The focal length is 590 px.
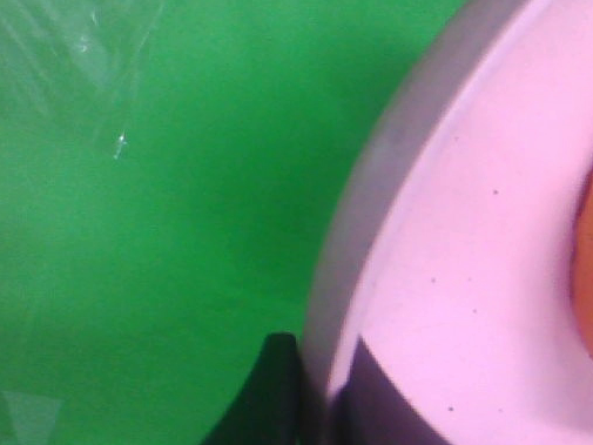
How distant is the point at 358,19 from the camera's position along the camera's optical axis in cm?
23.3

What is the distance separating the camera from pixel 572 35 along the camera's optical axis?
10.9cm

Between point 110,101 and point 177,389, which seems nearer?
point 110,101

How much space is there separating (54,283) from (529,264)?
150 mm

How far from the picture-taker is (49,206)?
0.630 ft

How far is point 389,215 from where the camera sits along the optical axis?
79 mm

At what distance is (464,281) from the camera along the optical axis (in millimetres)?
124

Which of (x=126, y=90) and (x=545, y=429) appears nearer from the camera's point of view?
(x=545, y=429)

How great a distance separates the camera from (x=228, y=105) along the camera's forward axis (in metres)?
0.214

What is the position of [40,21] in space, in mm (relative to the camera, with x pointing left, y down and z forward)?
(76, -60, 176)

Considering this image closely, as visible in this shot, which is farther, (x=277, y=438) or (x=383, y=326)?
(x=383, y=326)

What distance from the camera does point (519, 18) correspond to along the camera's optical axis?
7.4cm

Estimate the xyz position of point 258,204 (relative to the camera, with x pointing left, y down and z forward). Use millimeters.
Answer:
(15, -7, 233)

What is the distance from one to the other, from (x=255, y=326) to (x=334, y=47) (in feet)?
0.389

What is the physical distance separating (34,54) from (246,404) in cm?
13.8

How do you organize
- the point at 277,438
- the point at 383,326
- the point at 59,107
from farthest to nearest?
the point at 59,107, the point at 383,326, the point at 277,438

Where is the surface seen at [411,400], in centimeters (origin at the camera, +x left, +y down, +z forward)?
(-2.5, 3.8, 12.6)

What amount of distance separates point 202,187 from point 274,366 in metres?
0.127

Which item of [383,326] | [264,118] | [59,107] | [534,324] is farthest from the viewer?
[264,118]

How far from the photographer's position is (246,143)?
0.730 ft

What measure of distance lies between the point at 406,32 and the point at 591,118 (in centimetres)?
13.9

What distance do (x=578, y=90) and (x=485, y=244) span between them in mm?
35

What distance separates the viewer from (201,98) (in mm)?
208
